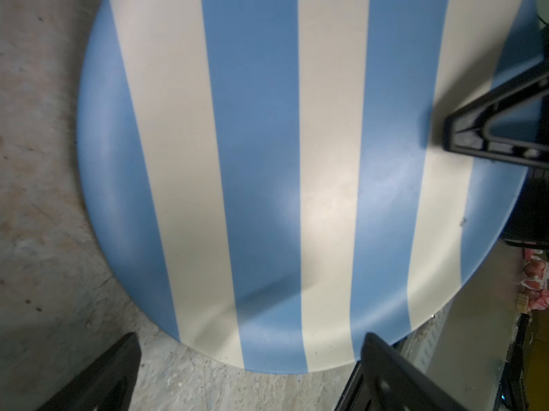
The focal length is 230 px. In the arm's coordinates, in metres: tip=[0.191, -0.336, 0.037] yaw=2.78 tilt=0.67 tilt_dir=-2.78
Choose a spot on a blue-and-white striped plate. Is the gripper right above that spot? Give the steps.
Blue-and-white striped plate: pixel (292, 224)
Where the gripper would land: (223, 318)
Offset right in the picture: about 0.026 m
Offset up in the picture: about 0.044 m
Picture right, in the arm's axes = (cos(yaw), sin(yaw)) = (cos(2.78), sin(2.78)) = (-0.935, 0.354)
Picture up, in the arm's axes = (-sin(yaw), cos(yaw)) = (-0.354, -0.935)
Move = offset right * picture right + offset up * picture up = 0.026 * (-0.935, 0.354) + 0.044 * (-0.354, -0.935) = (-0.040, -0.032) m
Target = tip + move = (0.191, -0.336) + (-0.040, -0.032) = (0.151, -0.368) m
Distance to move = sqrt((-0.040)^2 + (-0.032)^2) = 0.051 m
Lined up (within 0.02 m)? 0.051 >= 0.02, so no
